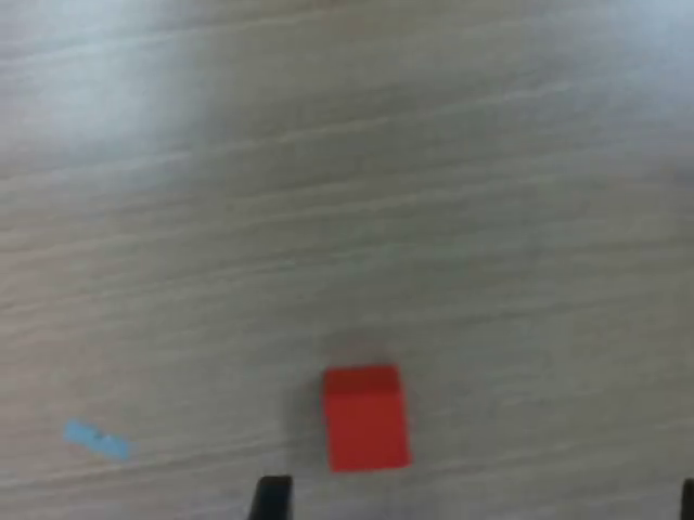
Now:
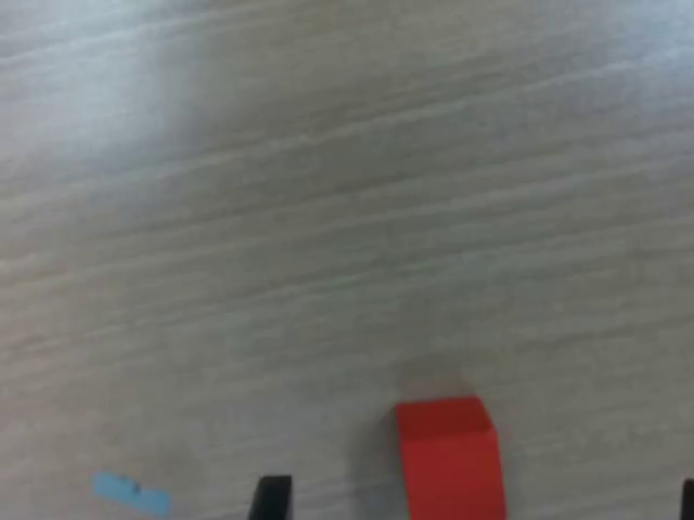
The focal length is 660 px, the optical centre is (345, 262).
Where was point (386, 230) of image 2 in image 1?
[323, 221]
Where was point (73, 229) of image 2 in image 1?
[48, 206]
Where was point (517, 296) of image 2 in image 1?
[431, 283]
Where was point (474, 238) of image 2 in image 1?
[397, 232]
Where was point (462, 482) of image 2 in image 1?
[371, 435]
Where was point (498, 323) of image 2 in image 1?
[414, 305]
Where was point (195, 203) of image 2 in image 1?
[157, 189]
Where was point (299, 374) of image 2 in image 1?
[243, 341]
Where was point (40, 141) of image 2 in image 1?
[22, 128]
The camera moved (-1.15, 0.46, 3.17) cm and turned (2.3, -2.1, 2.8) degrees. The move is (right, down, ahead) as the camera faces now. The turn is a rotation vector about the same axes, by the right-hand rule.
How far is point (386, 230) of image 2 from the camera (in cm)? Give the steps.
Match in image 1: (323, 221)
Lens distortion: small
Corrected for the turn = (323, 221) rotated by (-2.3, 2.1, -2.8) degrees = (346, 248)
Shift in x = 346 - 386 = -40 px
Pixels from centre = 346 - 345 = 1 px
Depth = (focal length * move right - pixels from centre * move ahead) / shift = (660 * (-1.15) - 1 * 3.17) / (-40) = (-759 - 3.17) / (-40) = -762.17 / (-40) = 19.1 cm
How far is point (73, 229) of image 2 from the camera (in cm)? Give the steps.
Match in image 1: (48, 206)
Lens distortion: small
Corrected for the turn = (48, 206) rotated by (-2.3, 2.1, -2.8) degrees = (76, 247)
Shift in y = 247 - 229 = 18 px
Pixels from centre = 247 - 262 = -15 px
Depth = (focal length * move down - pixels from centre * move ahead) / shift = (660 * 0.46 - (-15) * 3.17) / 18 = (303.6 - (-47.55)) / 18 = 351.15 / 18 = 19.5 cm
